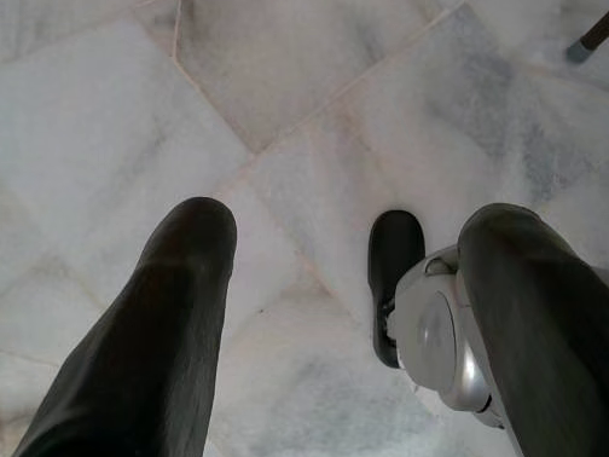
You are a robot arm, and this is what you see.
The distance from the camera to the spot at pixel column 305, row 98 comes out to 63.3cm.
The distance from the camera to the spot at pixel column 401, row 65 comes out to 62.3cm.
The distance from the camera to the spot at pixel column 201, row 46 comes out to 64.1cm.
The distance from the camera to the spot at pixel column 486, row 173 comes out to 62.0cm.
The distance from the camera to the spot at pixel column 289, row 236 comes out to 64.1cm.
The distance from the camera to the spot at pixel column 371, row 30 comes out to 62.4cm.
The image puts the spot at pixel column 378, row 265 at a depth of 60.8cm.
